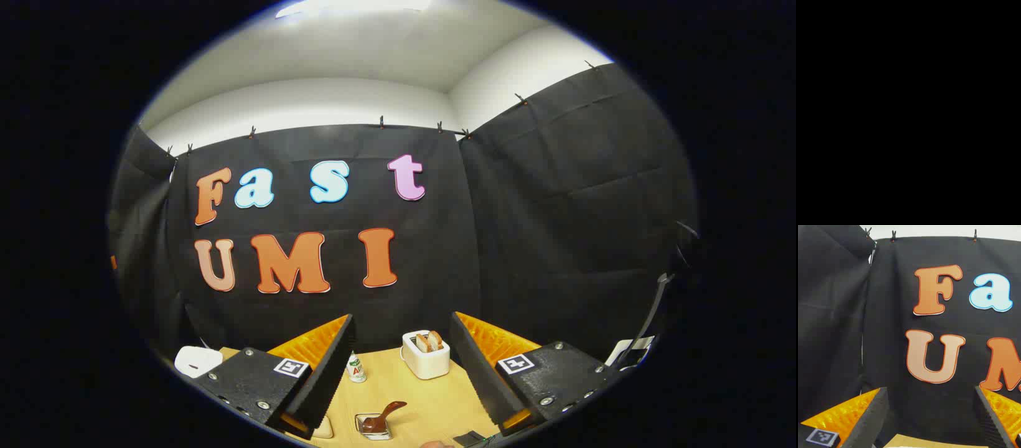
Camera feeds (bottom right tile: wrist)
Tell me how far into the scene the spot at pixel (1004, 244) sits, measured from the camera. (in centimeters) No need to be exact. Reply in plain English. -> From the viewpoint of this photo, the spot at pixel (1004, 244) is 82 centimeters away.
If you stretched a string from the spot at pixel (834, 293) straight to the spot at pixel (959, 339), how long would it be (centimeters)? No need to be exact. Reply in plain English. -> The segment joining the spot at pixel (834, 293) and the spot at pixel (959, 339) has a length of 68 centimeters.
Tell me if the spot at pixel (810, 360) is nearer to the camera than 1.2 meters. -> yes
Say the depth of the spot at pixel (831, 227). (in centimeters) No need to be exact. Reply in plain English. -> The distance from the camera to the spot at pixel (831, 227) is 70 centimeters.
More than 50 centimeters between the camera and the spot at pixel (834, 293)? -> yes
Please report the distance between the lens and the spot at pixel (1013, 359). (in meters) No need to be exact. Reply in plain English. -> From the lens, the spot at pixel (1013, 359) is about 0.76 meters away.
